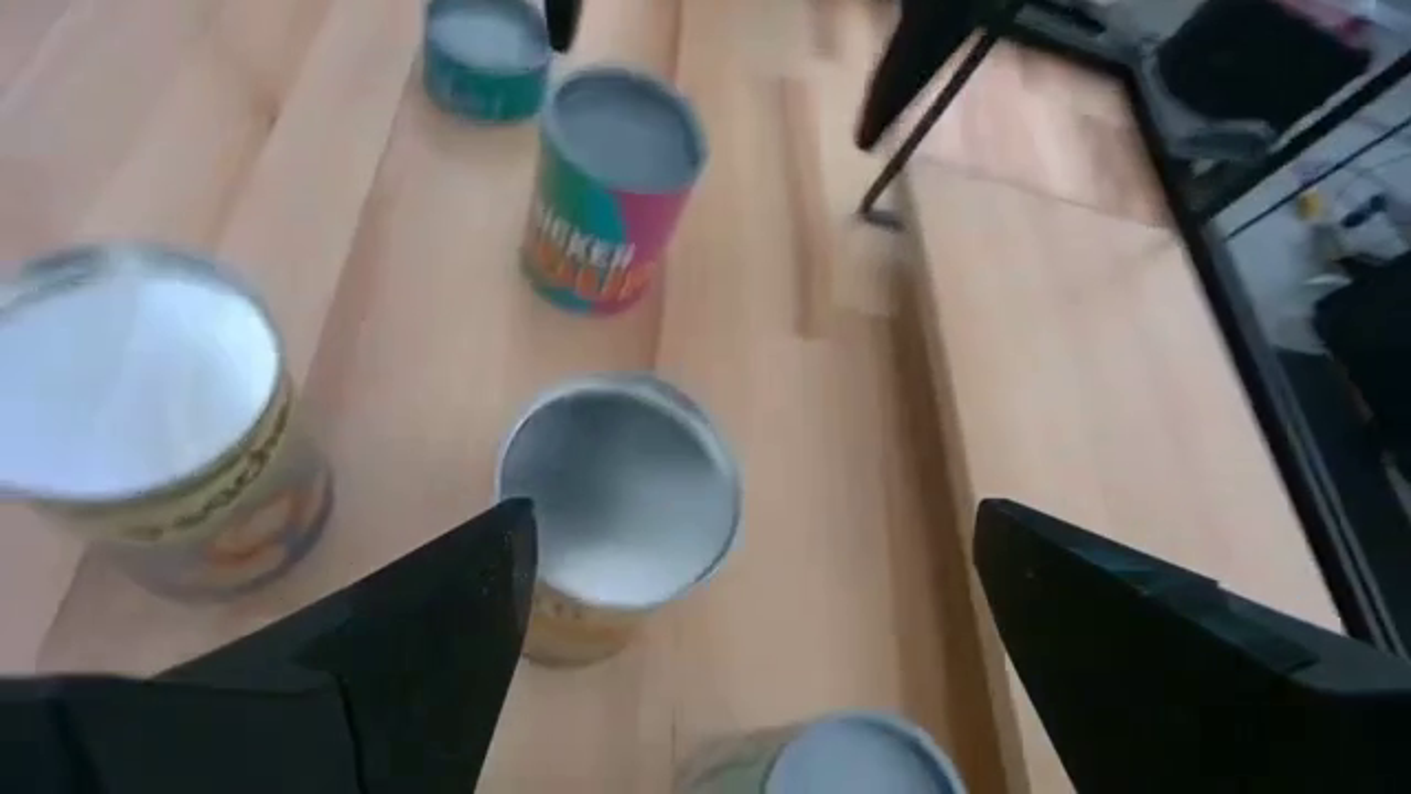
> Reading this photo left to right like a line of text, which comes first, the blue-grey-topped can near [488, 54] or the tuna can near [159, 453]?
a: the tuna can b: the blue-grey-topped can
a
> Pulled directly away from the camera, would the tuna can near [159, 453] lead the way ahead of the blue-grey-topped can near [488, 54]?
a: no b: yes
a
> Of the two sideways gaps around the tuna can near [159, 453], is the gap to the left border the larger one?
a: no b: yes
a
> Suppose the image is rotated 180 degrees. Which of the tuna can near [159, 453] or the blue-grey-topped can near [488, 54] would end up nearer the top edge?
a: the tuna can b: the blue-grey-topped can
a
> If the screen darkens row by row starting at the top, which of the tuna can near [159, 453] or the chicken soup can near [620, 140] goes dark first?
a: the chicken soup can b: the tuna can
a
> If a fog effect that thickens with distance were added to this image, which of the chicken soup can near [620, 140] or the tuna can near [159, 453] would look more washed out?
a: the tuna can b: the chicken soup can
b
